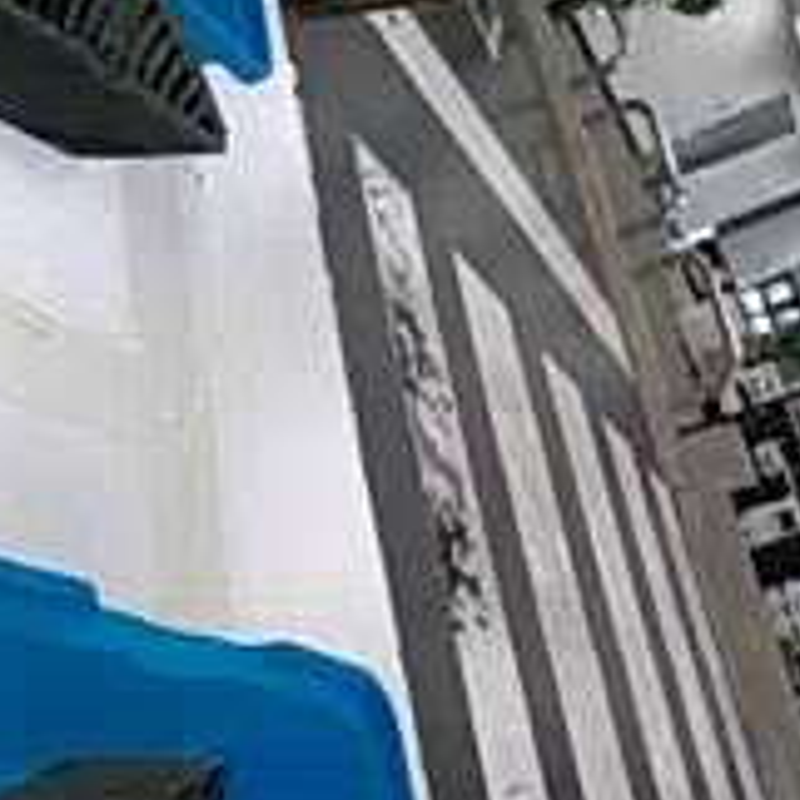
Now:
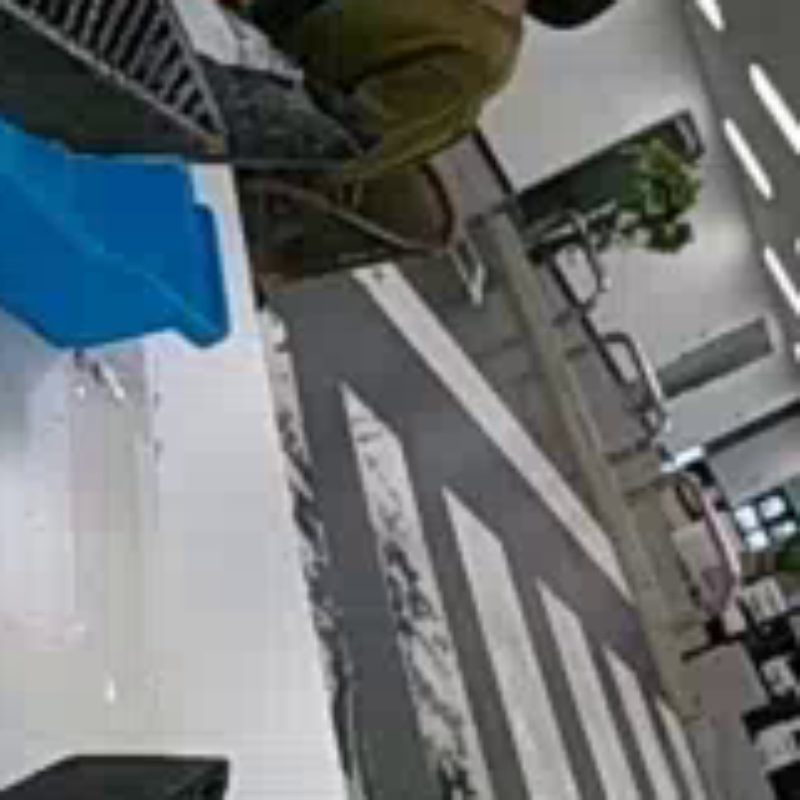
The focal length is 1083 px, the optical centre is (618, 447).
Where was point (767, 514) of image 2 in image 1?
[773, 299]
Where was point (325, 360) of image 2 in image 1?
[340, 109]
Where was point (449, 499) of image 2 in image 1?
[458, 262]
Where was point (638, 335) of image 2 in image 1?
[658, 104]
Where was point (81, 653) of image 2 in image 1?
[141, 368]
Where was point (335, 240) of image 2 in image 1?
out of view
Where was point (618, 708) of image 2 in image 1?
[612, 476]
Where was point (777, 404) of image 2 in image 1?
[795, 188]
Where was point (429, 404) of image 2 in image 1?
[443, 164]
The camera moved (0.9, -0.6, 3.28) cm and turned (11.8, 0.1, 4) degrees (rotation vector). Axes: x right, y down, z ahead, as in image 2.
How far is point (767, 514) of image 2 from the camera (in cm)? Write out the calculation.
Match in image 1: (773, 299)
Lens distortion: small
Corrected for the turn = (773, 299) rotated by (-11.8, -0.1, -4) degrees = (767, 513)
Shift in y = 513 - 514 = -1 px, too small to triangulate
Depth: about 821.0 cm
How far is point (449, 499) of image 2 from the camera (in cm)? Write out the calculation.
Match in image 1: (458, 262)
Lens distortion: small
Corrected for the turn = (458, 262) rotated by (-11.8, -0.1, -4) degrees = (453, 498)
Shift in x = 453 - 449 = 4 px, too small to triangulate
Depth: about 407.5 cm
